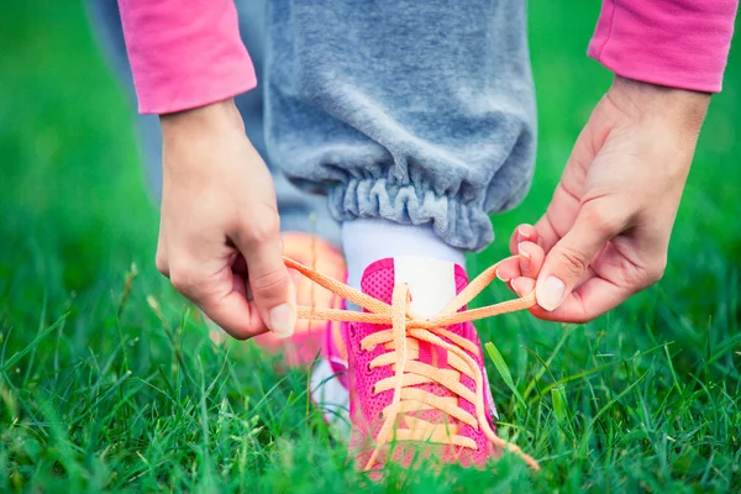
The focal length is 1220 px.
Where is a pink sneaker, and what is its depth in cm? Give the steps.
Pixel: (418, 363)
Opposite edges: (393, 259), (442, 460)
Span in the image = sqrt((442 - 393)**2 + (460 - 259)**2) = 207 px
True span ~ 12.3 cm
Depth = focal length * true span / span in the image = 1220 * 12.3 / 207 = 72.5 cm
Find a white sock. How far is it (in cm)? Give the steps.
Pixel: (390, 245)
Opposite edges: (342, 246), (463, 251)
Span in the image = sqrt((463 - 342)**2 + (251 - 246)**2) = 121 px
True span ~ 7.6 cm
Depth = focal length * true span / span in the image = 1220 * 7.6 / 121 = 76.6 cm
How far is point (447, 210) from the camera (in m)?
0.754
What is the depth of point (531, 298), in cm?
70.4
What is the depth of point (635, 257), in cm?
71.3
